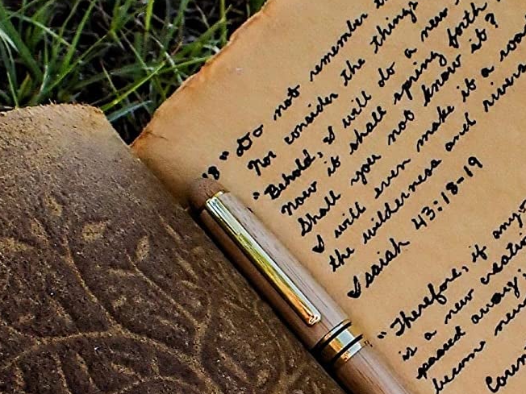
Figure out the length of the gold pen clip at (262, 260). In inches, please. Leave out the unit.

1.6

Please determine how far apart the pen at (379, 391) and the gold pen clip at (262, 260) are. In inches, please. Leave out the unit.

1.7

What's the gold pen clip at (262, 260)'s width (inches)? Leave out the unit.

0.2

